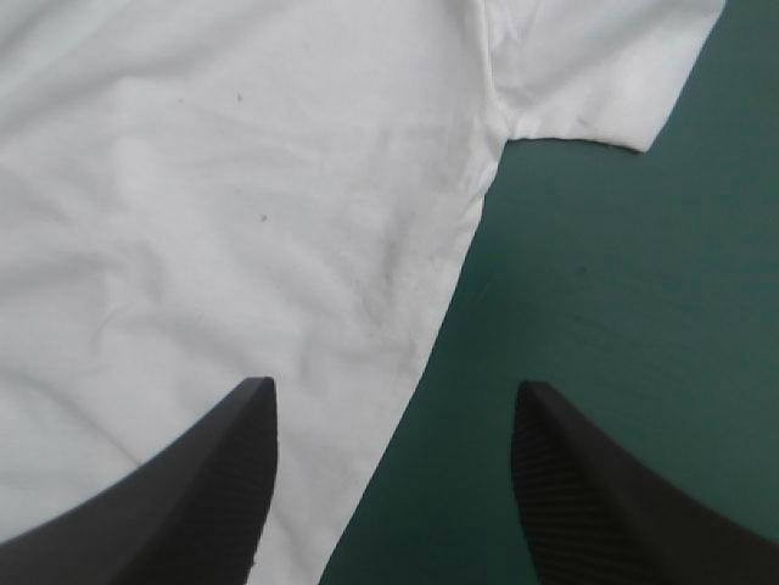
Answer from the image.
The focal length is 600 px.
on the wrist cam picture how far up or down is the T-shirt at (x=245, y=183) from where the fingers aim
1.4 cm up.
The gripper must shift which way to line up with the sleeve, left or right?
Right.
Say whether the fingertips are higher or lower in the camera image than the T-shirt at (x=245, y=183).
Lower.
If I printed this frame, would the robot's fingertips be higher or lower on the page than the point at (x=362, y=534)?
Higher.
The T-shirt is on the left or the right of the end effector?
Left.
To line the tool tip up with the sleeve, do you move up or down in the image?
Up.
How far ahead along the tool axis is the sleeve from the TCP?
15.7 cm.
